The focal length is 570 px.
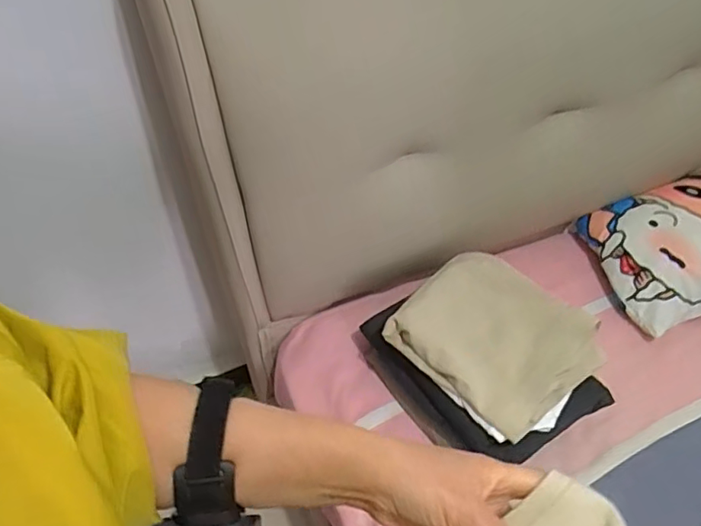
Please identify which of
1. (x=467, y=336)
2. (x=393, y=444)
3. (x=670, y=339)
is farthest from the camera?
(x=670, y=339)

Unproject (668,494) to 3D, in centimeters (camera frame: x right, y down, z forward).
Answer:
(49.2, 35.8, 88.1)

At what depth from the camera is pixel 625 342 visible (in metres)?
1.063

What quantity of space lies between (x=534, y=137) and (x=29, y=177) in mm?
1031

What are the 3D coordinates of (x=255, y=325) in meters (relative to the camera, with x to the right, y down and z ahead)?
(-0.178, 0.118, 1.067)

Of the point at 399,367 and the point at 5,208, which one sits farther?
the point at 5,208

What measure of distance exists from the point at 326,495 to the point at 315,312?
736 mm

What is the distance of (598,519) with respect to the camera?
34.8 cm

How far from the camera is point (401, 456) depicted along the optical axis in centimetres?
36.0

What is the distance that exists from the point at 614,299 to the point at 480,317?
389 millimetres

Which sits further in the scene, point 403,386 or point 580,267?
point 580,267

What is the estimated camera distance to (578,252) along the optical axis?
1.222 m

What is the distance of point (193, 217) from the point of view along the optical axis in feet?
3.393

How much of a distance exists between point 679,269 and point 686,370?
188 mm

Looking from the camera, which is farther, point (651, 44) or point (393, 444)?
point (651, 44)

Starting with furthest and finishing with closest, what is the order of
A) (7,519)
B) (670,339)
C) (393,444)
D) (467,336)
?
(670,339), (467,336), (393,444), (7,519)

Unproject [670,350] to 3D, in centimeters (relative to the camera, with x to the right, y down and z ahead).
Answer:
(59.4, 16.2, 105.6)

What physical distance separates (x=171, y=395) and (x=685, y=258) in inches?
41.30

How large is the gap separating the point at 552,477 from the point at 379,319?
61.6 cm

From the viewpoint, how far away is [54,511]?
0.246m

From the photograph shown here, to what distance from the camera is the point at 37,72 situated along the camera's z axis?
96.5 centimetres

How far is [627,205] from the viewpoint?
1.214m

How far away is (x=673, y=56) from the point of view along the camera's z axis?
3.461ft
